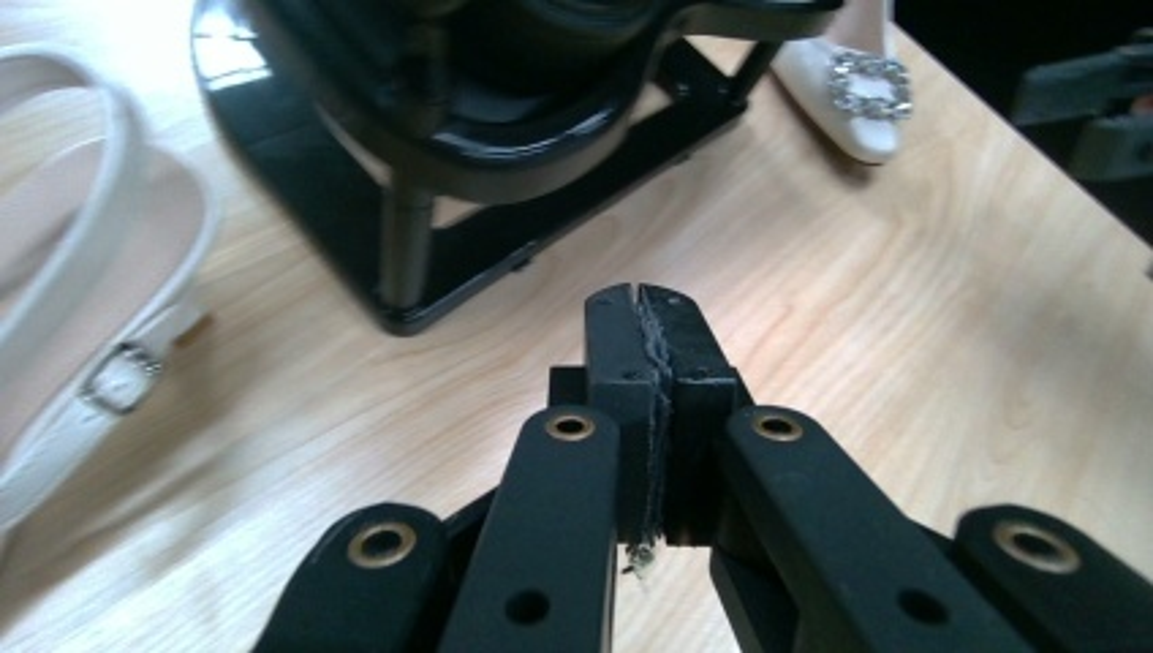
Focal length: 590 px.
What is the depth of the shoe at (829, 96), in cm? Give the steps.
True size ≈ 8.1 cm
Edge pixels: (781, 83), (907, 118)
Apparent size = √((907 - 781)² + (118 - 83)²) = 131 px
Distance = focal length · true size / apparent size = 590 · 8.1 / 131 = 36.5 cm
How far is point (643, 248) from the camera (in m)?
0.298
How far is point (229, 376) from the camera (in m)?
0.211
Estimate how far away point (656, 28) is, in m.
0.191
